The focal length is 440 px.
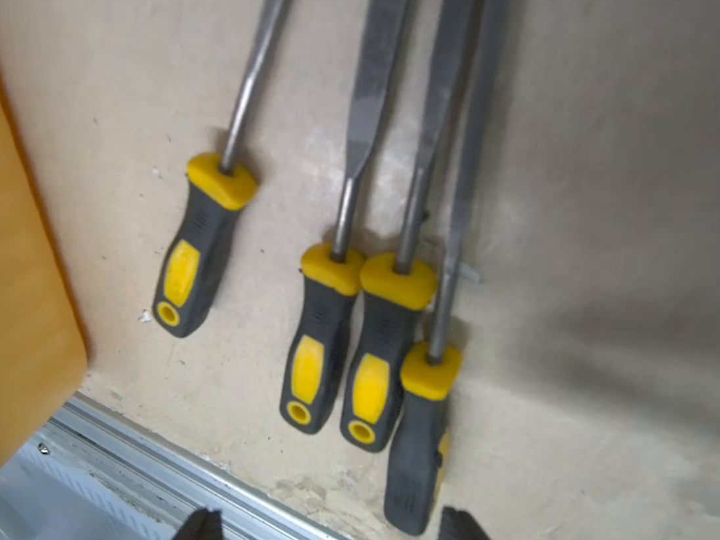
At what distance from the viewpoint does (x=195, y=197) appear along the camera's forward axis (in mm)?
111

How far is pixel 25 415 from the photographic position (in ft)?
0.556

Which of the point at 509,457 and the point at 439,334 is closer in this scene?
the point at 439,334

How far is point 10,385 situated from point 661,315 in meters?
0.207

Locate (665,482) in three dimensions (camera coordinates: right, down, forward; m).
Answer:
(0.072, 0.047, 0.109)

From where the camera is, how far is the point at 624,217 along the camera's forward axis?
0.085 m

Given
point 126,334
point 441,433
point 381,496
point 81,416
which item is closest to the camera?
point 441,433

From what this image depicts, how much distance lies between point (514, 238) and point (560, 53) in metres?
0.032

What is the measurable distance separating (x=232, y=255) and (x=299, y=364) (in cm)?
3.8

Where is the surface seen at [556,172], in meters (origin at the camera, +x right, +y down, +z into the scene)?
(0.036, -0.017, 0.086)

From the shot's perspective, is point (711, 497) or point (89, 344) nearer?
point (711, 497)

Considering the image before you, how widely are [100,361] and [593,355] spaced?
8.31 inches

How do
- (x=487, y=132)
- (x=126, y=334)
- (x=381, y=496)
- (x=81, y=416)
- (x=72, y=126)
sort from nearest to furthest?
(x=487, y=132), (x=72, y=126), (x=381, y=496), (x=126, y=334), (x=81, y=416)

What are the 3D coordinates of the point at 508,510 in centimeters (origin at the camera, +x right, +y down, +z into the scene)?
(4.5, 6.9, 13.6)

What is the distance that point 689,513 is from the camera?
0.110m

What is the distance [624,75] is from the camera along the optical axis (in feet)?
0.246

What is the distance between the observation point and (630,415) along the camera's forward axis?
104 mm

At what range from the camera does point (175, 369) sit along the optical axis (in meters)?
0.182

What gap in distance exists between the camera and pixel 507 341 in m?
0.107

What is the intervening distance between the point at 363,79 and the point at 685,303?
0.238ft

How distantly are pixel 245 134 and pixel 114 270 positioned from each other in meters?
0.091

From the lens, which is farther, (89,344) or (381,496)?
(89,344)

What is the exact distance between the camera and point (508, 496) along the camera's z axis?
13.4 cm
